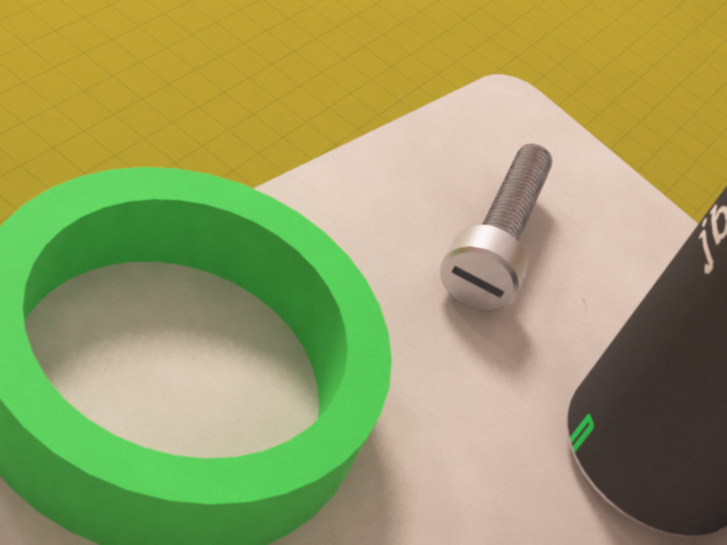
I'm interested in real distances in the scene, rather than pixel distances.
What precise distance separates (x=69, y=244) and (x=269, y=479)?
0.266 ft

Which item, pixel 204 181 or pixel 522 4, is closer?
pixel 204 181

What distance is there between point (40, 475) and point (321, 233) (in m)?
0.10

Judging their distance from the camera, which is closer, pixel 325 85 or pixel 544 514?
pixel 544 514

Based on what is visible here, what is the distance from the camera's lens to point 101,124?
1.178ft

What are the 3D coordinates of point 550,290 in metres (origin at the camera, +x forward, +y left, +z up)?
(0.373, -0.055, -0.005)

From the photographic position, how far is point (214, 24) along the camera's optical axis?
406 millimetres

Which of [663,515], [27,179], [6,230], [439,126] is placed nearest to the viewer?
[6,230]

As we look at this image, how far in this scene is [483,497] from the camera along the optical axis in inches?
12.37

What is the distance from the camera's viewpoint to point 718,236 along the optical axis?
0.28 m

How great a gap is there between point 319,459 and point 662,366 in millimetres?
84

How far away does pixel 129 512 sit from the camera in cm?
26.2

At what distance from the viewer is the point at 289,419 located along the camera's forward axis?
31.1cm

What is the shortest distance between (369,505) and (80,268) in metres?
0.09

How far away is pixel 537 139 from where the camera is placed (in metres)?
0.42

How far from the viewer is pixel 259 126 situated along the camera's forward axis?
380mm

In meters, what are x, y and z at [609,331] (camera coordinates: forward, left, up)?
(0.369, -0.072, -0.017)
